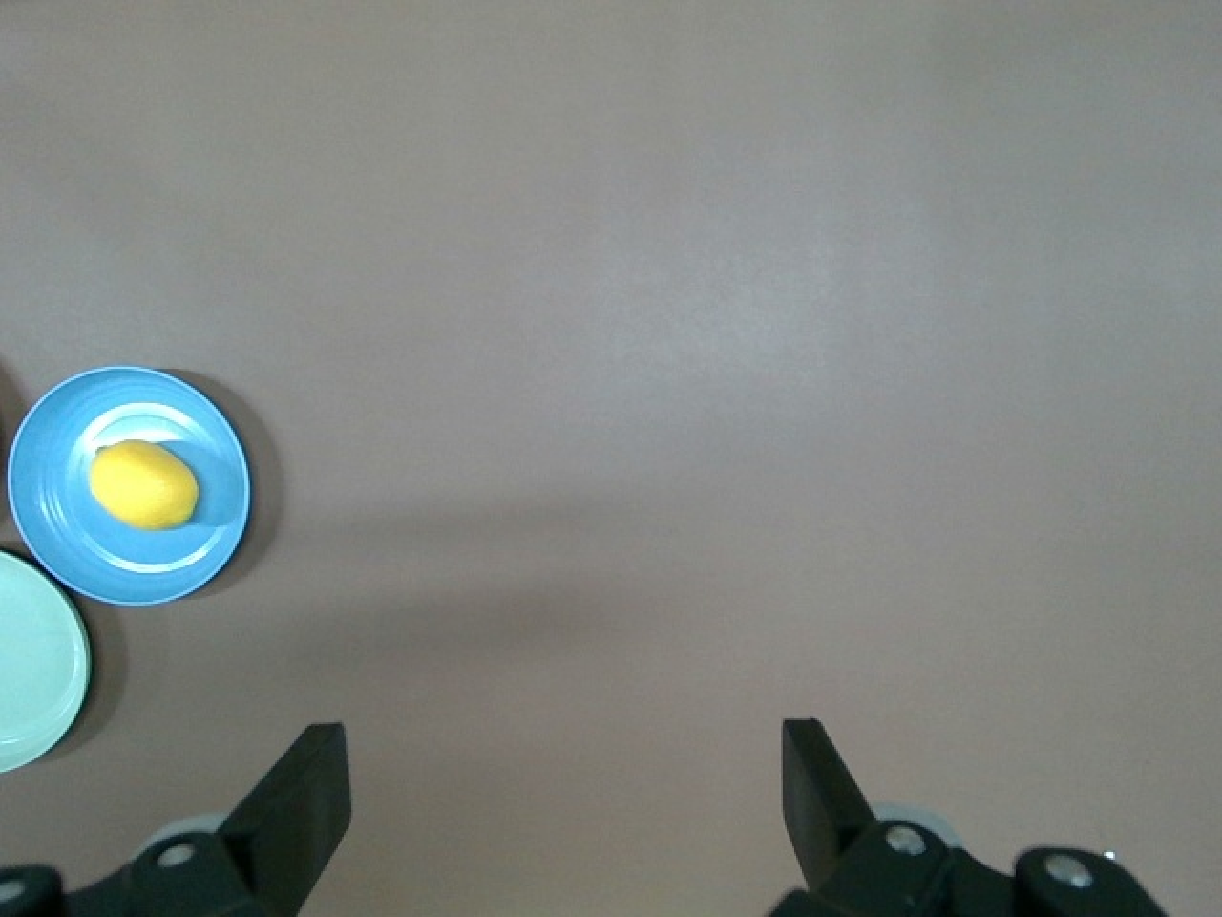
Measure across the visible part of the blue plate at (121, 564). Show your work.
Actual size ≈ 19.9 cm
Opposite edges: (128, 367), (128, 604)
Size in pixels = 604 - 367 = 237 px
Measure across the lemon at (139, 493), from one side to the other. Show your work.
Actual size ≈ 6.4 cm
Opposite edges: (125, 522), (163, 447)
Size in pixels = √((163 - 125)² + (522 - 447)²) = 84 px
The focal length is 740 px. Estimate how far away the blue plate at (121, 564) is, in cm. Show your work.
Depth = focal length · actual size / size in pixels = 740 · 19.9 / 237 = 62.1 cm
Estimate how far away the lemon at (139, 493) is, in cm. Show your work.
Depth = focal length · actual size / size in pixels = 740 · 6.4 / 84 = 56.4 cm
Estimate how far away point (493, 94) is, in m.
0.597
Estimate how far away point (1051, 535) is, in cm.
62.2
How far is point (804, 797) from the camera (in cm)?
13.2
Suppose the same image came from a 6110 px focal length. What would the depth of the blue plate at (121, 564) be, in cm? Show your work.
Depth = focal length · actual size / size in pixels = 6110 · 19.9 / 237 = 513.0 cm
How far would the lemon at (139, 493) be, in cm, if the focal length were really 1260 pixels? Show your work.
Depth = focal length · actual size / size in pixels = 1260 · 6.4 / 84 = 96.0 cm
